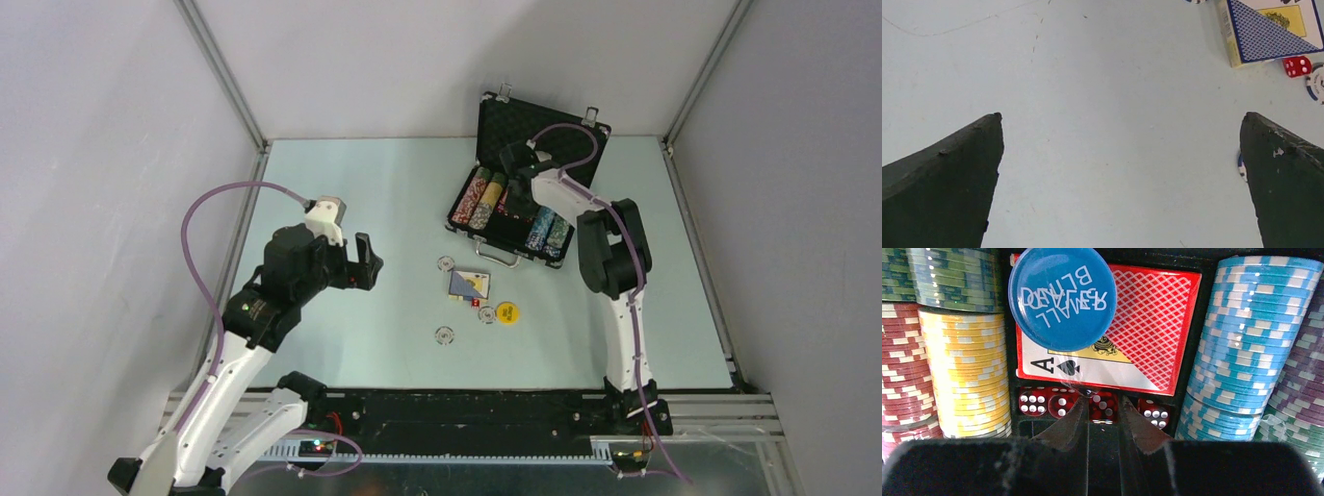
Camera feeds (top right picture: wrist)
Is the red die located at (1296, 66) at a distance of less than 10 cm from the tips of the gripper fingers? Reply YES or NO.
NO

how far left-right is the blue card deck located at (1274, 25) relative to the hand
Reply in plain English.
The left-right offset of the blue card deck located at (1274, 25) with respect to the end effector is 14.2 cm to the right.

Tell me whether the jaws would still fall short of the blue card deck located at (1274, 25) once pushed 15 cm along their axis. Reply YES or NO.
YES

